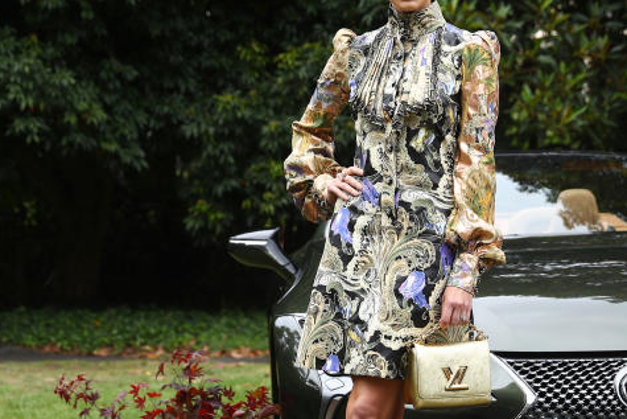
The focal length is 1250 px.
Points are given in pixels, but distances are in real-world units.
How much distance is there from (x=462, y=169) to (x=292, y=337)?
95 cm

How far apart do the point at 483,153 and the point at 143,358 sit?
770 centimetres

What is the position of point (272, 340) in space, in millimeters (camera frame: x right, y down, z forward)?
(-127, 405, 3867)

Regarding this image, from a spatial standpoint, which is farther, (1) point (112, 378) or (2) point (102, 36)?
(2) point (102, 36)

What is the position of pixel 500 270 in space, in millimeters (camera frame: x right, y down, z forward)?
(602, 195, 3999)

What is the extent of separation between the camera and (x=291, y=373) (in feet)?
11.8

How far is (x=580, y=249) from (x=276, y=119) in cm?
711

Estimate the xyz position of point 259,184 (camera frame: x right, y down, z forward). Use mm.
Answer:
(-496, -229, 11547)

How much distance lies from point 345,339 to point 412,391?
0.76 ft

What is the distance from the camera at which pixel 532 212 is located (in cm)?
469

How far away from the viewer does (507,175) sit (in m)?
4.92

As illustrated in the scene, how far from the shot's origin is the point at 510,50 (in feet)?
32.1

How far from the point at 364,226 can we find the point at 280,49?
9.06m

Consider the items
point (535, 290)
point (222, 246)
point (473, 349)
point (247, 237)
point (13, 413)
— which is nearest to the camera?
point (473, 349)

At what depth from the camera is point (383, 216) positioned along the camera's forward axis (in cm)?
310

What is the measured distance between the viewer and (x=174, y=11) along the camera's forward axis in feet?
37.4

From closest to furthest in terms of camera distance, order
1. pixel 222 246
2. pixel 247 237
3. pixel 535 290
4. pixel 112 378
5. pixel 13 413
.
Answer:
pixel 535 290 → pixel 247 237 → pixel 13 413 → pixel 112 378 → pixel 222 246

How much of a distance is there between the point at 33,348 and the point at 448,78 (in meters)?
8.51

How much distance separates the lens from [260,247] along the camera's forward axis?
437cm

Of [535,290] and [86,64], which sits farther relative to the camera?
[86,64]

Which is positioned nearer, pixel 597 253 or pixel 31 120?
pixel 597 253

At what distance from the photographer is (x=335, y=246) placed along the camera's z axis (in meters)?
3.13

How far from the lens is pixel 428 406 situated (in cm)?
290
